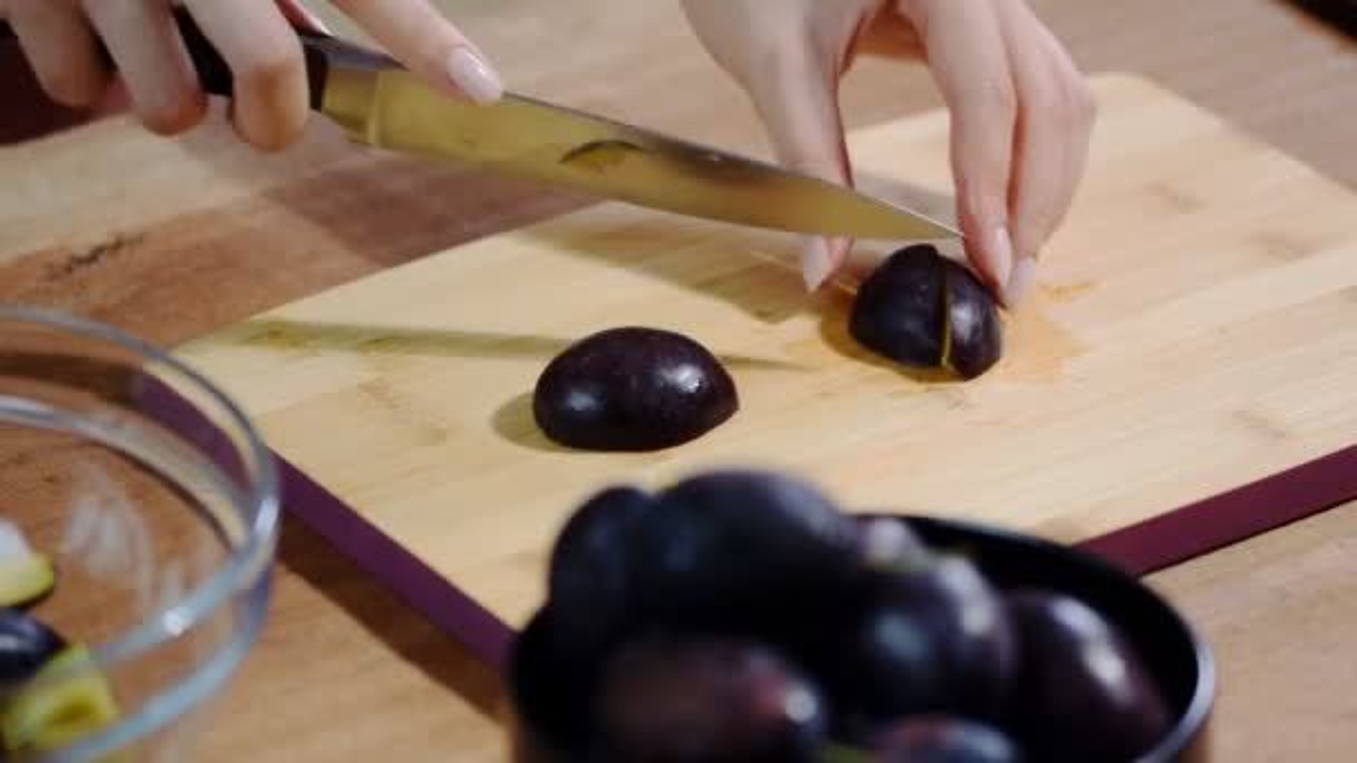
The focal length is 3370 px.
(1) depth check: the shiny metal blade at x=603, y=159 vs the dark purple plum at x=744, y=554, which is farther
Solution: the shiny metal blade
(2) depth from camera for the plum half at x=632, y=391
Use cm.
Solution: ~90.6 cm
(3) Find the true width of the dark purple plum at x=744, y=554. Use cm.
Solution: ~4.3 cm
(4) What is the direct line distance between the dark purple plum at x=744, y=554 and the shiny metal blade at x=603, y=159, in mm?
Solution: ~349 mm
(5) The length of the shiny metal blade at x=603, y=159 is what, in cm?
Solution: ~18.9 cm
